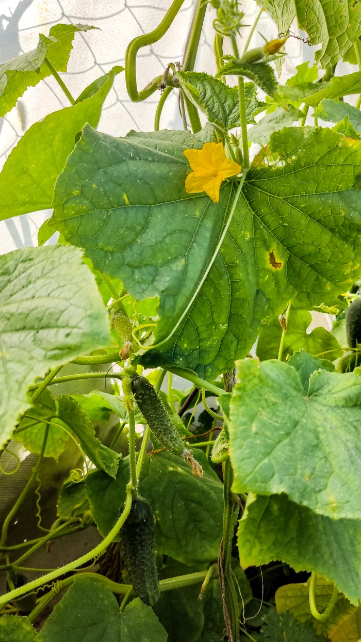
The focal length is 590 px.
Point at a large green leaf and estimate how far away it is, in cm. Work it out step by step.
Location: (168, 504)
Edge pixels: (87, 477), (221, 524)
Size in pixels = sqrt((221 - 87)^2 + (524 - 477)^2) = 142 px
Physical size ≈ 13.0 cm
Depth = focal length * physical size / size in pixels = 590 * 13.0 / 142 = 54.0 cm
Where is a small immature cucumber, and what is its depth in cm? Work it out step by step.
Location: (140, 550)
Edge pixels: (134, 499), (146, 603)
Size in pixels = sqrt((146 - 134)^2 + (603 - 499)^2) = 105 px
Physical size ≈ 8.2 cm
Depth = focal length * physical size / size in pixels = 590 * 8.2 / 105 = 46.1 cm
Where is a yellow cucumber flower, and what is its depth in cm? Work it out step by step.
Location: (209, 170)
Edge pixels: (197, 192), (220, 142)
Size in pixels = sqrt((220 - 197)^2 + (192 - 142)^2) = 55 px
Physical size ≈ 4.0 cm
Depth = focal length * physical size / size in pixels = 590 * 4.0 / 55 = 42.9 cm
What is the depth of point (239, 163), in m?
0.449
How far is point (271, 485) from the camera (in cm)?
31.8
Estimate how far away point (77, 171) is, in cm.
38.3
